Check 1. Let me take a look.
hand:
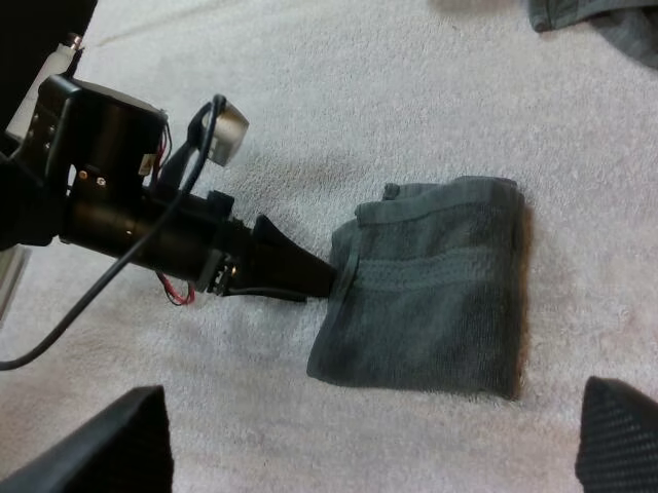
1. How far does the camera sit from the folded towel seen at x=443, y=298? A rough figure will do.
It's 43 cm away.
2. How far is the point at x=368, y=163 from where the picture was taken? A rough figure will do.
Its depth is about 53 cm.
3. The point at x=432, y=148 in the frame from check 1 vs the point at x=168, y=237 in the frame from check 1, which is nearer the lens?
The nearer one is the point at x=168, y=237 in the frame from check 1.
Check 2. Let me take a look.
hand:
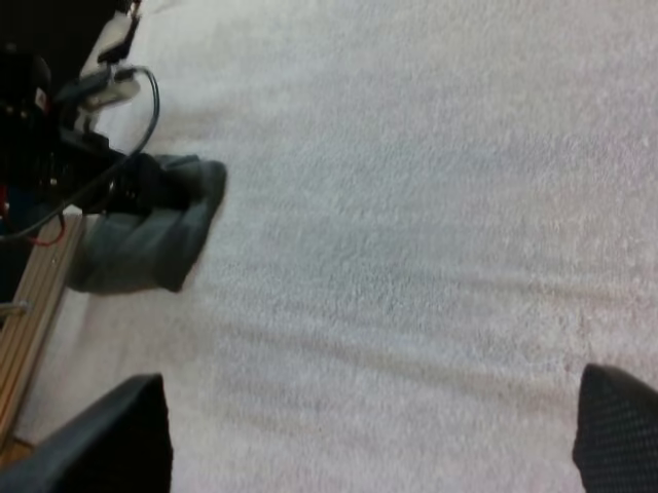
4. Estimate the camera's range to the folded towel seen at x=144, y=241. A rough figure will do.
60 cm, roughly.
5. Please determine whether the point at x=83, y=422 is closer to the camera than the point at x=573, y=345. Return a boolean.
true
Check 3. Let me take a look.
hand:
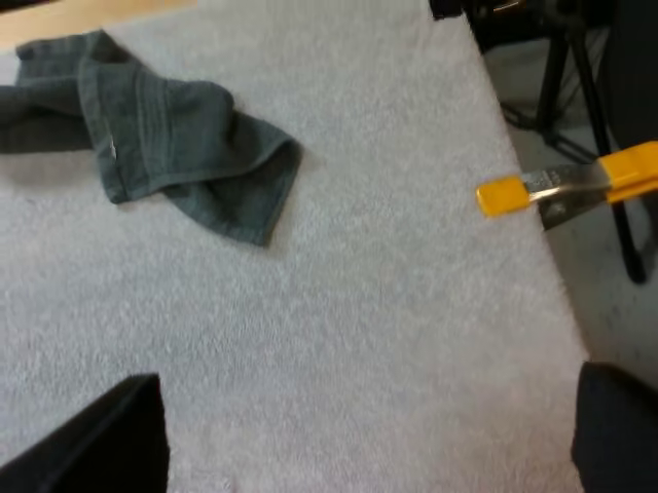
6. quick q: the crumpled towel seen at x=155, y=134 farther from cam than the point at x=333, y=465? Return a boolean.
true
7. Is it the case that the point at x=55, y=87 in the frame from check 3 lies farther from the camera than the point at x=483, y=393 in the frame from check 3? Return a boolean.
true
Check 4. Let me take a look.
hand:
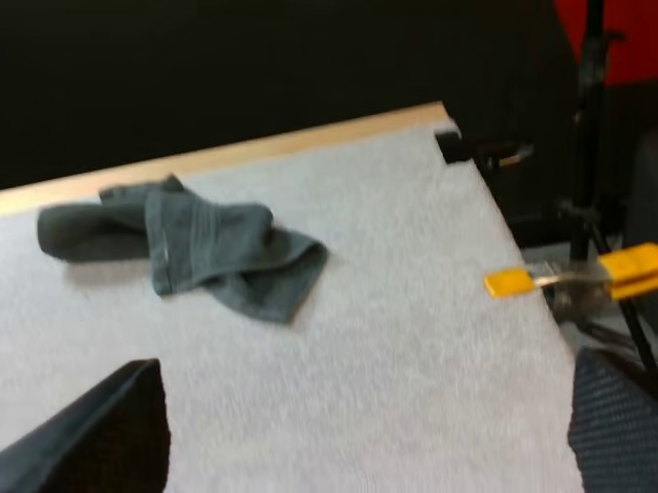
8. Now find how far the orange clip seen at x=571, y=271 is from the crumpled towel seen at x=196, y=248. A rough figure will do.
Around 31 cm.
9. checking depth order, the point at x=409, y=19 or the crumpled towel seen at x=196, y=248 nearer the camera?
Closer: the crumpled towel seen at x=196, y=248
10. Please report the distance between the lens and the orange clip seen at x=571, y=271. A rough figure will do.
I'd say 49 cm.
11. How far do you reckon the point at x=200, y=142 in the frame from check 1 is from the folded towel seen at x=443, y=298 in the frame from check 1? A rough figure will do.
My estimate is 20 cm.
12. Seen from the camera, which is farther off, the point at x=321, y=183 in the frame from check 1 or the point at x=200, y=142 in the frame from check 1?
Probably the point at x=321, y=183 in the frame from check 1.
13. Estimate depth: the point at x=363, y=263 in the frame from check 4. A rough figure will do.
It's about 53 cm away.
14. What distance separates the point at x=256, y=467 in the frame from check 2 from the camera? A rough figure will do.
Around 49 cm.
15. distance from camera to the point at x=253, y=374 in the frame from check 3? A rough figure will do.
Somewhere near 42 cm.
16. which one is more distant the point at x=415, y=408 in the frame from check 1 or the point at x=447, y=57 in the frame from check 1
It would be the point at x=447, y=57 in the frame from check 1.
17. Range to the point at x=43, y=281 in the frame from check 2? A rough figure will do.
About 72 cm.
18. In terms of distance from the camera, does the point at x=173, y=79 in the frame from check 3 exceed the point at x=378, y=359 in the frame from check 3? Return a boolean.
true
